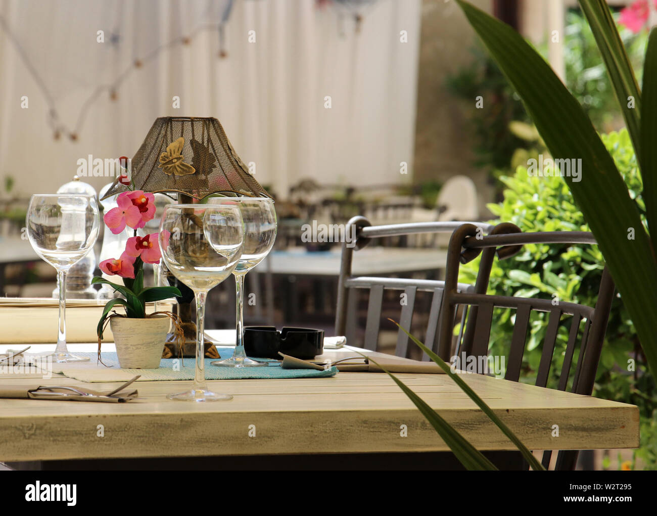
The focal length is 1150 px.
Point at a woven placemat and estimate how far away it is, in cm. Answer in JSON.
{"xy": [175, 371], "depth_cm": 138.7}
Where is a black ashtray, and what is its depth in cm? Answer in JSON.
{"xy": [282, 341], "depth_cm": 149.2}
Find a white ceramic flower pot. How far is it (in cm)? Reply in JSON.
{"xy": [140, 340], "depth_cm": 139.5}
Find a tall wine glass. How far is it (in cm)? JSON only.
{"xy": [201, 266], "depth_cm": 120.7}
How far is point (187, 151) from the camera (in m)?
1.548
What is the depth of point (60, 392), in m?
1.205
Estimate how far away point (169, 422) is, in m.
1.127
